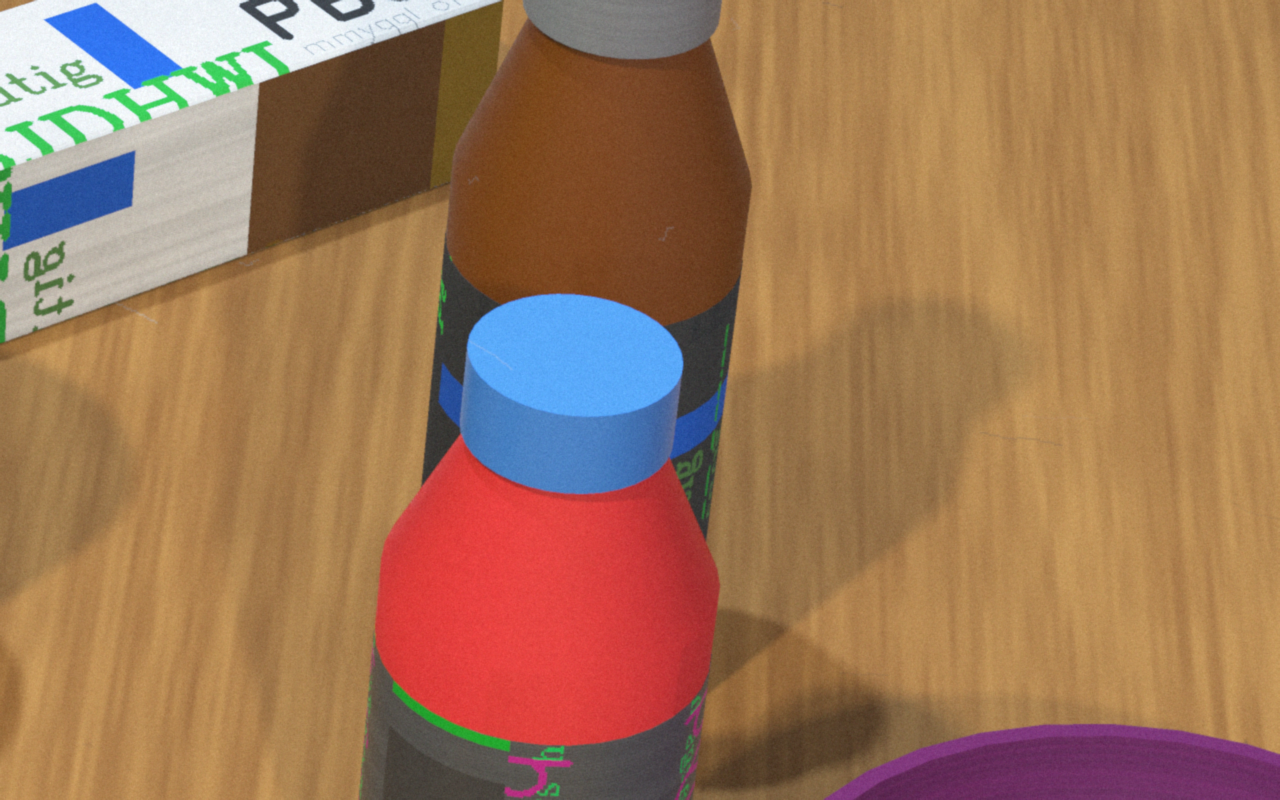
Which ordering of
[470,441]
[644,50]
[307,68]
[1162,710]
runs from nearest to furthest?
[470,441], [644,50], [1162,710], [307,68]

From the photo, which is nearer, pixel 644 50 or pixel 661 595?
pixel 661 595

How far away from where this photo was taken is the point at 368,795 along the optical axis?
2.709 ft

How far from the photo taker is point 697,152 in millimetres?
863

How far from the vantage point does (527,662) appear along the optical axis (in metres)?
0.79

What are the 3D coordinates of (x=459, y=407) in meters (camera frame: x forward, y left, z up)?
(0.888, 0.028, -0.001)

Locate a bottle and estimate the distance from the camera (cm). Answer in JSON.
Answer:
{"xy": [547, 577], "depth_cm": 79.0}

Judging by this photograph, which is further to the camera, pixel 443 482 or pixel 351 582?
pixel 351 582

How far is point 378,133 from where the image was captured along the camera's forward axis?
1.03 m

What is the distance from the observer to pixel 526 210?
0.86 meters

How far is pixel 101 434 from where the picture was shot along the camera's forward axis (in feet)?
3.21

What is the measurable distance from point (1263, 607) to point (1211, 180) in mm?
136

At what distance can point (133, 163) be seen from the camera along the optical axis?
3.264 feet

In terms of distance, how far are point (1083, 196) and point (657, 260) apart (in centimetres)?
22.4

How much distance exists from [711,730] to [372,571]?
0.07 meters

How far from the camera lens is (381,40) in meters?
1.02

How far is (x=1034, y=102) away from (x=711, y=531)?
0.16 metres

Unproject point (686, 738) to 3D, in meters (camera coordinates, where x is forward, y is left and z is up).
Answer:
(0.814, -0.007, -0.048)
